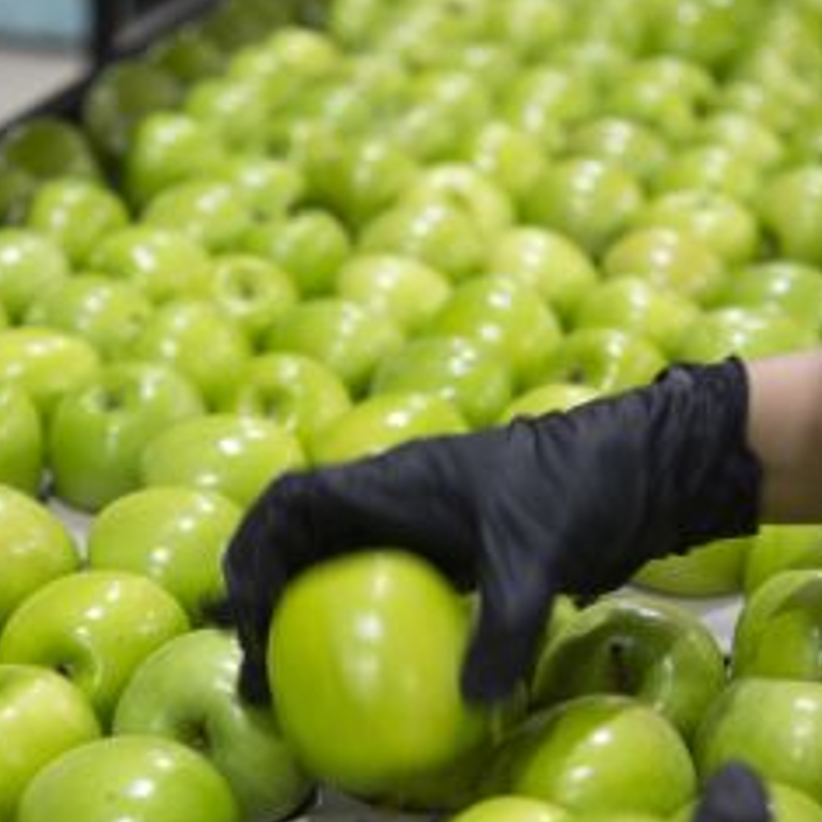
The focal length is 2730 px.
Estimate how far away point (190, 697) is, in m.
0.926
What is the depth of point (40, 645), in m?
0.973
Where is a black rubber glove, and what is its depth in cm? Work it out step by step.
Pixel: (515, 515)
Opposite edges: (229, 592), (746, 452)
Apparent size = √((746 − 229)² + (592 − 452)²) = 536 px
Actual size ≈ 17.2 cm
Depth = focal length × actual size / apparent size = 2730 × 17.2 / 536 = 87.6 cm
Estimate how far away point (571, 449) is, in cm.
88.3
